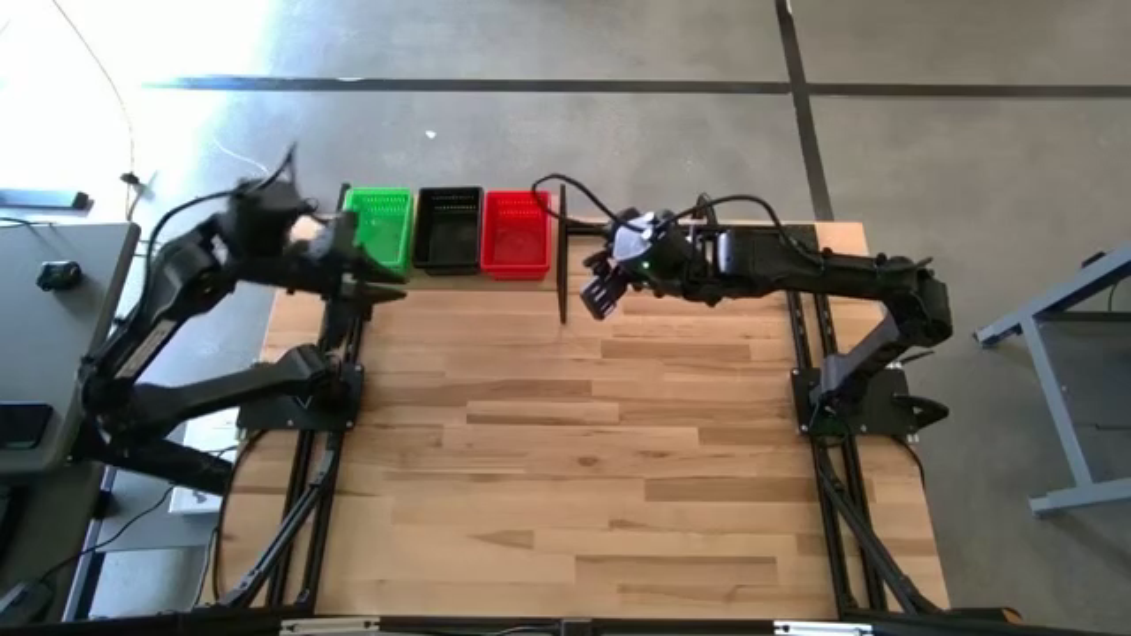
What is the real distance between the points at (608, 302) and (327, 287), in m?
0.36
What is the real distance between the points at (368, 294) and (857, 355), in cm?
70.2
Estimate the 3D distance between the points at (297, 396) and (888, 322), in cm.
88.3
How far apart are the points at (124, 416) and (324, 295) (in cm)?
26.6
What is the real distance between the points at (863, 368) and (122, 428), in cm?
98.4
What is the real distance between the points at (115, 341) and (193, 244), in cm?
14.9
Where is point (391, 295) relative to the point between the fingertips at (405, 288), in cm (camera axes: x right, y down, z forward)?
-1.2, 1.1, -2.3
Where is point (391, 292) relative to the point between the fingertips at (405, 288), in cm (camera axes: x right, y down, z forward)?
-1.2, 0.6, -2.5
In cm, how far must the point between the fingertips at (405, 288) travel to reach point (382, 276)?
3.4
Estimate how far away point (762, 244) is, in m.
0.65
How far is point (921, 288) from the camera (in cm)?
68.3
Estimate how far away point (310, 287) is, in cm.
70.2
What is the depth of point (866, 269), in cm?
63.7
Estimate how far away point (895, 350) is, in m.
0.76
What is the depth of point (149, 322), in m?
0.63
